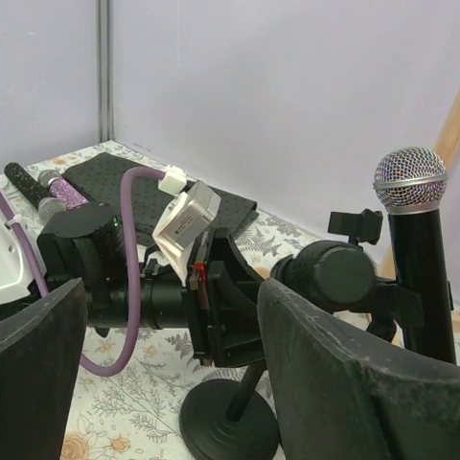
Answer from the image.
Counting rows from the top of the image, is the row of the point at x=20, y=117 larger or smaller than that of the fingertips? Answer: smaller
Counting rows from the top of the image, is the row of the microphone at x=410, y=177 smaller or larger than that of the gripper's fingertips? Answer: smaller
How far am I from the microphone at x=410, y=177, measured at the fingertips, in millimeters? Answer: 238 millimeters
